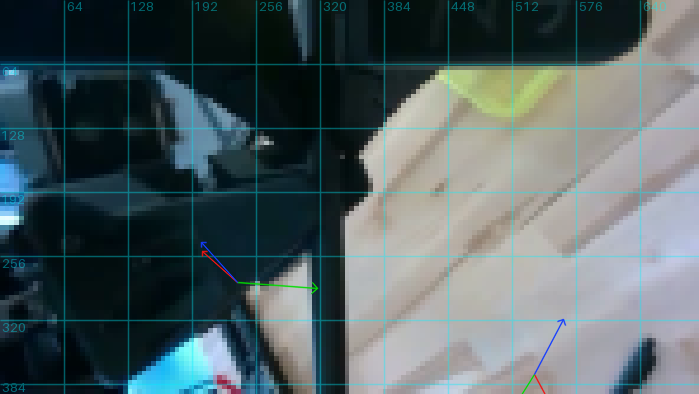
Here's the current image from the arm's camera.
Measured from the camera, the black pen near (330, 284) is 0.098 meters away.
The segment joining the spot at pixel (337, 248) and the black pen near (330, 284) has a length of 0.010 meters.
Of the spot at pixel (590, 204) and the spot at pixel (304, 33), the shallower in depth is the spot at pixel (304, 33).
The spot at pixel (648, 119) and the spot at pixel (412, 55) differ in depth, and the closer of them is the spot at pixel (412, 55).
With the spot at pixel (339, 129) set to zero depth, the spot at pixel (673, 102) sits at 0.175 meters.
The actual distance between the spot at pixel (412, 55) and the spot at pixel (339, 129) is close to 0.053 meters.
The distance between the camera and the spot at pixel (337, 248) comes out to 0.098 meters.
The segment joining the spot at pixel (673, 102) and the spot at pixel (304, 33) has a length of 0.305 meters.
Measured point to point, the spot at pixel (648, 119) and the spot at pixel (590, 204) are 0.075 meters apart.
